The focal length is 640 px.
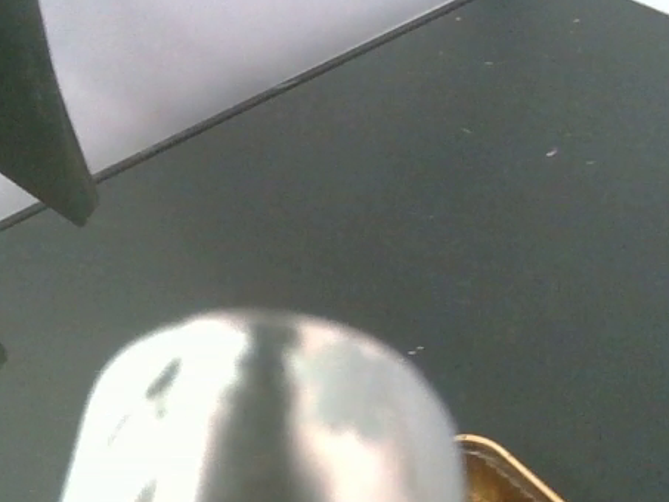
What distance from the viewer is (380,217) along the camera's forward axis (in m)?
0.433

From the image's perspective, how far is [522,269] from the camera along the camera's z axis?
15.67 inches

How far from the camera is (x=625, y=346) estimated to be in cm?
35.9

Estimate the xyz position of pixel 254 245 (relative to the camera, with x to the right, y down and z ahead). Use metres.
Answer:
(-0.054, -0.003, 0.423)

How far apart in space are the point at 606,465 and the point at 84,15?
455 mm

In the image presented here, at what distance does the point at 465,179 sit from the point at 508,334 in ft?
0.419

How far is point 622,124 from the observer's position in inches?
18.93

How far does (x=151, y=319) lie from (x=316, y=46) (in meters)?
0.354

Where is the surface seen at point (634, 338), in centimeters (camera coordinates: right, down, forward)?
(15.8, 4.7, 36.2)

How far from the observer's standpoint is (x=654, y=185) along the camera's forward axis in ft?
1.438

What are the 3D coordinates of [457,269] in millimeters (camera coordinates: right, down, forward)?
(72, 12, 401)

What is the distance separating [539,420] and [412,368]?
6.6 centimetres

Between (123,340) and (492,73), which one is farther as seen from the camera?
(492,73)

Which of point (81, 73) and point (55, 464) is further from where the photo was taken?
point (81, 73)

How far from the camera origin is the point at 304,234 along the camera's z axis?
428mm

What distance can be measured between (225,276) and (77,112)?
0.226 metres

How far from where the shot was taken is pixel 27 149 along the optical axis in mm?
188

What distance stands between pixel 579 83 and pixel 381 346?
0.287 m

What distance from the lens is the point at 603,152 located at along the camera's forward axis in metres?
0.462

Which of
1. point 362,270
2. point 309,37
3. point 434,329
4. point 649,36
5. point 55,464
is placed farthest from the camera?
point 309,37

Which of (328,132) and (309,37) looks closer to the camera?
(328,132)

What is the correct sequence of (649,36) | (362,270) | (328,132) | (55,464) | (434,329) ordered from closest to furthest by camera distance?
(55,464) → (434,329) → (362,270) → (328,132) → (649,36)

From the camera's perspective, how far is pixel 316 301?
0.389m
